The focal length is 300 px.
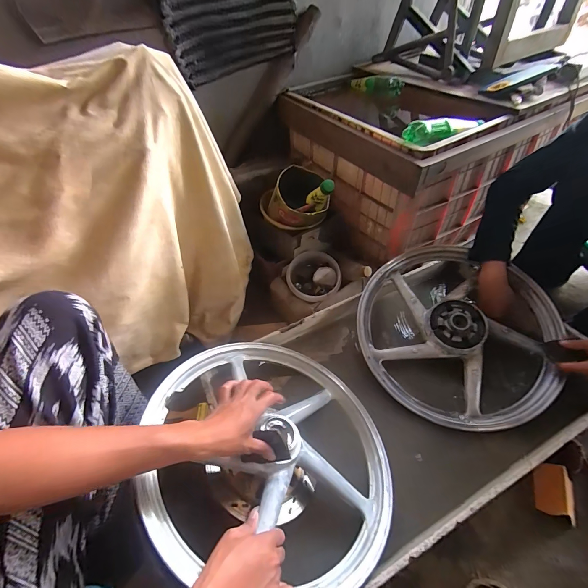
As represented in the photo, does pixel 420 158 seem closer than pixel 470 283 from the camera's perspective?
Yes

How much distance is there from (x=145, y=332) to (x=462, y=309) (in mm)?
722

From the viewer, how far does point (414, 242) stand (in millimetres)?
900

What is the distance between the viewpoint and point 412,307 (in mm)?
764

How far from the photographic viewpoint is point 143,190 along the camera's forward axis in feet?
1.766

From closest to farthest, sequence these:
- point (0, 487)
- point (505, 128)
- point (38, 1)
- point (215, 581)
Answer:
point (0, 487) < point (215, 581) < point (38, 1) < point (505, 128)

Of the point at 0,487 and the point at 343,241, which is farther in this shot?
the point at 343,241

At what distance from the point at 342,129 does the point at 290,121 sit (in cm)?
25.7

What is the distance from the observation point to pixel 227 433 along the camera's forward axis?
43.4 centimetres

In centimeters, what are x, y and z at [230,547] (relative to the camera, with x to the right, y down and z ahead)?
(-7.8, 31.2, 37.3)

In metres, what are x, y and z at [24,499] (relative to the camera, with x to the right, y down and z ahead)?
(-0.272, 0.207, 0.307)

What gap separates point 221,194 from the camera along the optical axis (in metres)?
0.714

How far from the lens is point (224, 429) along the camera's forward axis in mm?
436

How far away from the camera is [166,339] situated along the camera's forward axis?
2.331ft

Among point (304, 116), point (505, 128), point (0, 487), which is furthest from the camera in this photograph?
point (304, 116)

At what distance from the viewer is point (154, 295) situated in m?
0.642

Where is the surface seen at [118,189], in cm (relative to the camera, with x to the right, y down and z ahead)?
(-30.0, -17.9, 52.0)

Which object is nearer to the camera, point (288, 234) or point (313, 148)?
point (288, 234)

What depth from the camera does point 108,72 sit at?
49.3 centimetres

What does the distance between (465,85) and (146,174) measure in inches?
37.87

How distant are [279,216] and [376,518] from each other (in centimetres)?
70.4

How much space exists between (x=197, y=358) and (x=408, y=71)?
111.0 cm

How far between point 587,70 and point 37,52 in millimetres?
1391
